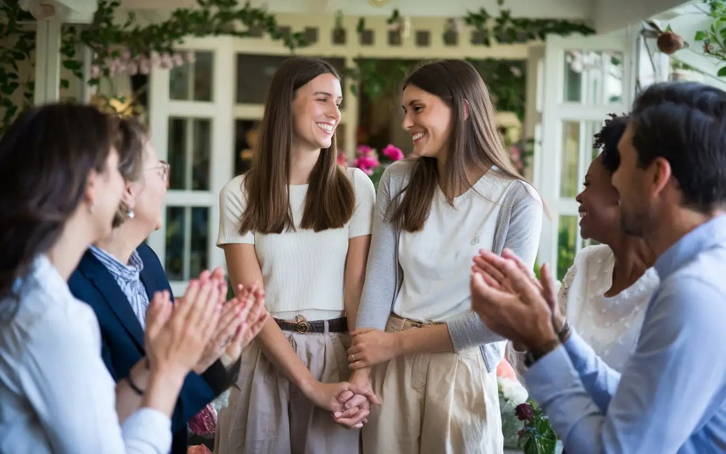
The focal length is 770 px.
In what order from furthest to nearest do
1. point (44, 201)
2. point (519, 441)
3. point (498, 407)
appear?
point (519, 441) > point (498, 407) > point (44, 201)

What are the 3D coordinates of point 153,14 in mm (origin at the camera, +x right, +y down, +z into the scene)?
(-1499, -1524, 5555)

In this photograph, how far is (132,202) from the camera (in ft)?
5.17

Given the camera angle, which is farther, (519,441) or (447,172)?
(519,441)

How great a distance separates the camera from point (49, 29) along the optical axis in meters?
4.96

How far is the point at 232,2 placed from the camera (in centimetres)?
546

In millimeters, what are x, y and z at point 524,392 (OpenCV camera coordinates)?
(682, 699, 3273)

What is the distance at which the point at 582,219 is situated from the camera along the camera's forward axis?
1888mm

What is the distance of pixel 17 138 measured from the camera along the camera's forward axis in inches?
48.8

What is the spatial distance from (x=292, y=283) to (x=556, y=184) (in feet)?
13.0

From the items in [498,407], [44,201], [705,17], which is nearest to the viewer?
[44,201]

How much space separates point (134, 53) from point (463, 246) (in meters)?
4.16

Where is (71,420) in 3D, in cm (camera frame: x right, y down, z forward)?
(-43, 28, 113)

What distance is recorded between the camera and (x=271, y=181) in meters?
2.26

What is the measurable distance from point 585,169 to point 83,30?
3.73 metres

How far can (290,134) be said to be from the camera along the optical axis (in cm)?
228

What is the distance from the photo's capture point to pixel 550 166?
573cm

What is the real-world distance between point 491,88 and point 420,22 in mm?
1176

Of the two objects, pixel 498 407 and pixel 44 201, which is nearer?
pixel 44 201

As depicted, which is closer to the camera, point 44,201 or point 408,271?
point 44,201

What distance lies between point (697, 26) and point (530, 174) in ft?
7.02

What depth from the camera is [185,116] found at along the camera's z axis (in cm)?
584

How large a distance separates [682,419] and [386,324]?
3.49 ft
